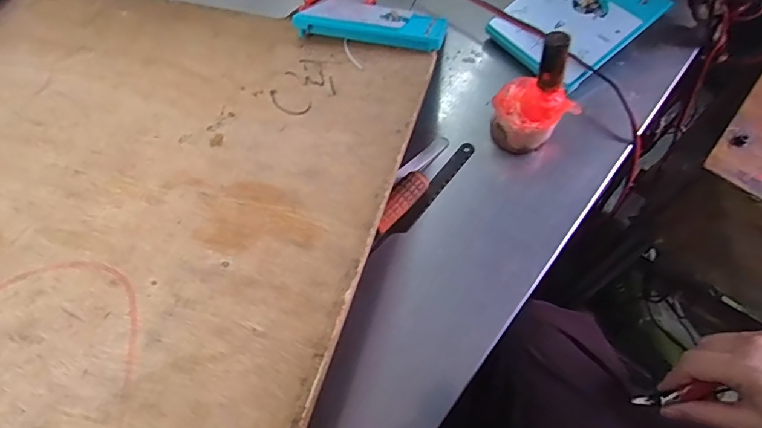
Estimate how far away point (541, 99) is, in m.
0.32
